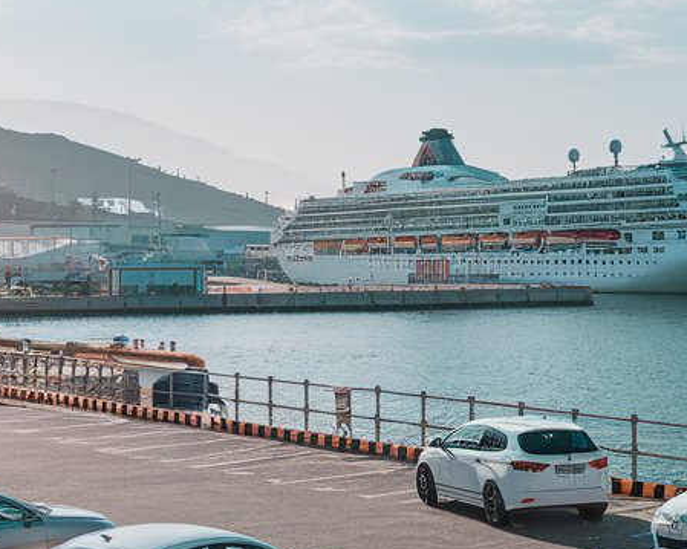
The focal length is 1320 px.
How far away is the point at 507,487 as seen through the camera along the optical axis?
1965 cm

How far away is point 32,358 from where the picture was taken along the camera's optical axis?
155 ft

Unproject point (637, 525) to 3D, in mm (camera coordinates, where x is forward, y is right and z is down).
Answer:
(20357, 4534, 3863)

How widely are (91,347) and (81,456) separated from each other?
18.2 m

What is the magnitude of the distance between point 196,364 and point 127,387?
132 inches

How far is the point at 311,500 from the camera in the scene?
22.0m

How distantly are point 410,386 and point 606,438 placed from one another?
80.6ft

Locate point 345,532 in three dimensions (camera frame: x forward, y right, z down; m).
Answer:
(19.14, 0.04, 3.69)

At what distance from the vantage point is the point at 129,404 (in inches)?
1503

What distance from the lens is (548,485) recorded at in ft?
64.8

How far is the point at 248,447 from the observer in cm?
2908

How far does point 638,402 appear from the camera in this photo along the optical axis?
200ft

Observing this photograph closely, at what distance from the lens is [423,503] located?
21708 millimetres

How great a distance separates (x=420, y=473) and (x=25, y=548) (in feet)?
25.8

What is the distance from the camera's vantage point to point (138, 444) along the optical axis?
1173 inches

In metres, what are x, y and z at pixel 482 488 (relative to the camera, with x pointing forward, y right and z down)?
(20.12, 2.12, 3.24)

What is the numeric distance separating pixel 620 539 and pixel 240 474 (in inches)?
327
